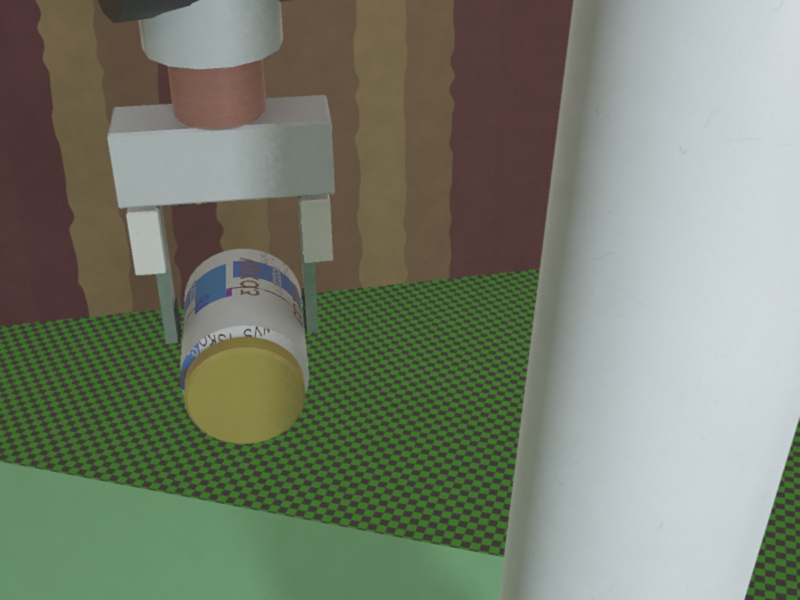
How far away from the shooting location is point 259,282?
0.71 metres

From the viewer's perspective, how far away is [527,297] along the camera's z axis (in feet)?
9.07

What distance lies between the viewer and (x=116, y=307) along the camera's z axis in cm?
269.4

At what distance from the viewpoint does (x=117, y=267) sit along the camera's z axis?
264.5 cm

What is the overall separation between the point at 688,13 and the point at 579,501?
0.14 m

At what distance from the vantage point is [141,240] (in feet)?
2.15

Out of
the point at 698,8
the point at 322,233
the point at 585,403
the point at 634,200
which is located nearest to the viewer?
the point at 698,8

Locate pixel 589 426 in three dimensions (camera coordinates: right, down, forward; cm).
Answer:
(4.9, 3.3, 29.2)

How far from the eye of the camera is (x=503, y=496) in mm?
2105

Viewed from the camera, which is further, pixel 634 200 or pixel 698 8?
pixel 634 200

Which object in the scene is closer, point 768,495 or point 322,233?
point 768,495

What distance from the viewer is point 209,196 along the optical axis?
0.64 m

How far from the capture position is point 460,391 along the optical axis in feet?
7.91

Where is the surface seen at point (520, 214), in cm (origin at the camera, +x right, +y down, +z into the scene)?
(29.9, -21.2, 280.6)

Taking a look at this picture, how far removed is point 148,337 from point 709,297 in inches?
96.05

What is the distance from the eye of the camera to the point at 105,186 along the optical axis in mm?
2544

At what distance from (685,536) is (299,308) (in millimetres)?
456

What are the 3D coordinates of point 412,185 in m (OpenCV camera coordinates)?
(0.030, -0.274, 2.704)

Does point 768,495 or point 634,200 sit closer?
point 634,200

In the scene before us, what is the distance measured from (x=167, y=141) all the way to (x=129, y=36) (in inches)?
74.48

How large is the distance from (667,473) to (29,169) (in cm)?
239.4

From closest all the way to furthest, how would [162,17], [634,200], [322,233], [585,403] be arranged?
[634,200], [585,403], [162,17], [322,233]

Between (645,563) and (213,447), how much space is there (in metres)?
1.99
